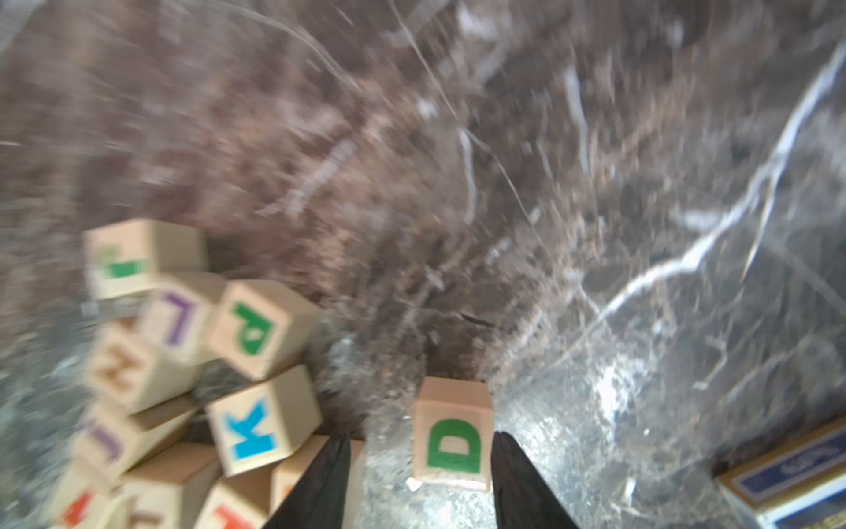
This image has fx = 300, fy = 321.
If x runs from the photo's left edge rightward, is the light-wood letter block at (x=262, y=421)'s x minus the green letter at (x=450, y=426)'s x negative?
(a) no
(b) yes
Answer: (b)
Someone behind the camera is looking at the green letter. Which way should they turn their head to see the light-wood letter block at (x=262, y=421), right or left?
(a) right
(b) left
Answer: (b)
